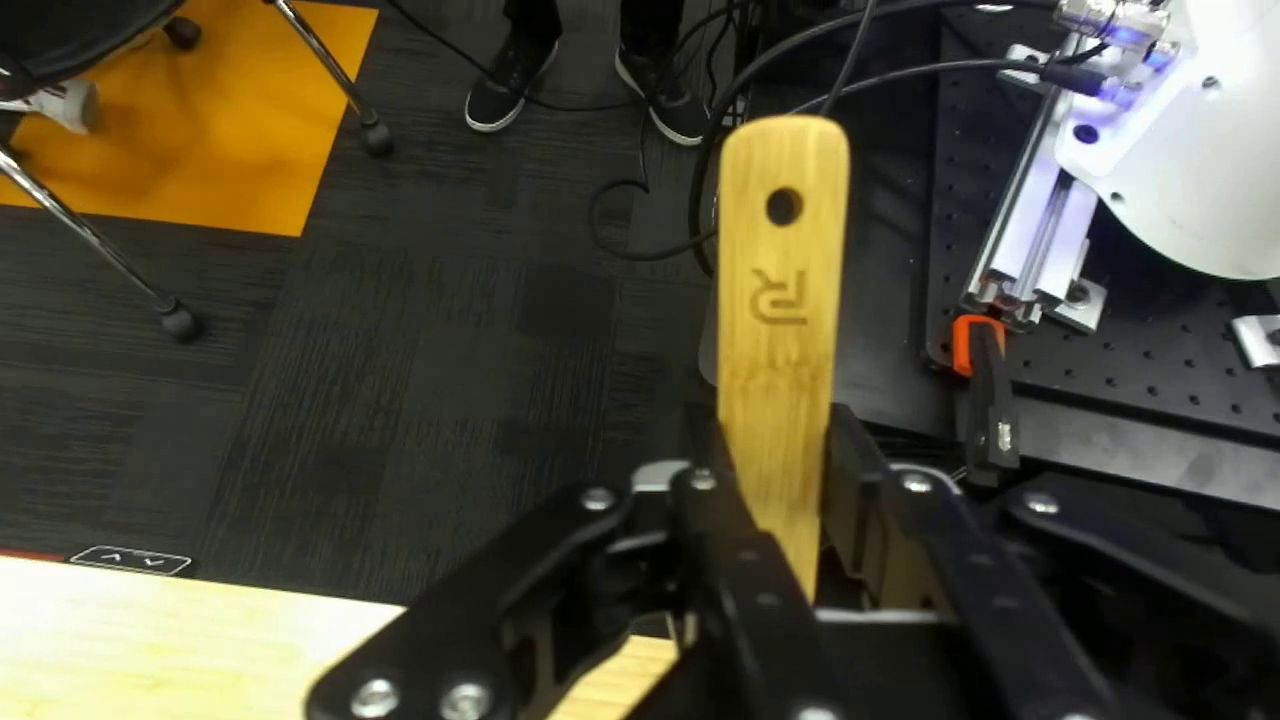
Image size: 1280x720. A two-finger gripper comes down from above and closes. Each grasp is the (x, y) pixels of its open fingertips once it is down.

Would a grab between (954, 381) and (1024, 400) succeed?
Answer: Yes

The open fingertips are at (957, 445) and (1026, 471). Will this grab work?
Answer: Yes

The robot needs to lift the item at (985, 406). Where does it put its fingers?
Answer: [[959, 391], [1026, 409]]

